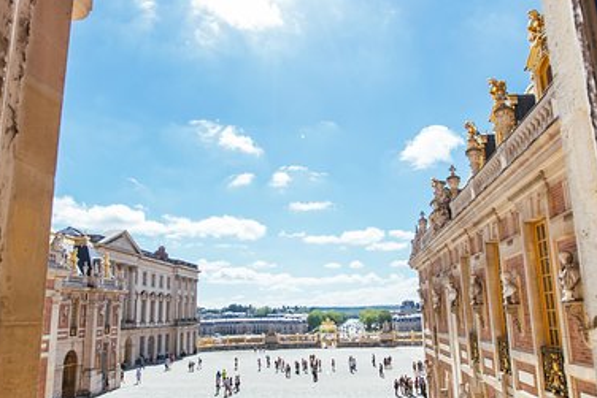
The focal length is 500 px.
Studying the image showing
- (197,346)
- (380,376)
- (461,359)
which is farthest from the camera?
(197,346)

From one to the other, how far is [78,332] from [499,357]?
2960 centimetres

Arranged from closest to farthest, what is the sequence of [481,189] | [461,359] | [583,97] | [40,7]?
1. [583,97]
2. [40,7]
3. [481,189]
4. [461,359]

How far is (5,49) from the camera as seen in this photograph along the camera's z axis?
2.04 metres

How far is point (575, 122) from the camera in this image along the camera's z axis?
2.06m

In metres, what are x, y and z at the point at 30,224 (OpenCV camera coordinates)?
(-1.24, 0.12, 2.28)

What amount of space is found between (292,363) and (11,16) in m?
52.5

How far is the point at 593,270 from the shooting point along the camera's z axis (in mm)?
1983

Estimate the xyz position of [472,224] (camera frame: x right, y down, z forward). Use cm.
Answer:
(466, 69, 1368)

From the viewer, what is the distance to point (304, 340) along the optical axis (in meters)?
70.7

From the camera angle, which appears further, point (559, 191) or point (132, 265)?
point (132, 265)

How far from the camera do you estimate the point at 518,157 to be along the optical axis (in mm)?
9365

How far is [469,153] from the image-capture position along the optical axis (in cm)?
1491

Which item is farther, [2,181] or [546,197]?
[546,197]

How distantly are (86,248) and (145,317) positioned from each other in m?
19.9

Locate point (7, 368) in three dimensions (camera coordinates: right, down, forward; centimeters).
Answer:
(-122, 71, 204)

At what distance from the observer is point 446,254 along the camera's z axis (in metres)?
17.7

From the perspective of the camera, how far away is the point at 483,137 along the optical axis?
53.1ft

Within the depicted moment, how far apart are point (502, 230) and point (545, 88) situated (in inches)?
129

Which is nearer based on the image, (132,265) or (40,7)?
(40,7)

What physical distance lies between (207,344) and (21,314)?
7431cm

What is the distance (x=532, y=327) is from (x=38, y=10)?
9868 mm

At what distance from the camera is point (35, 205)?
232 centimetres
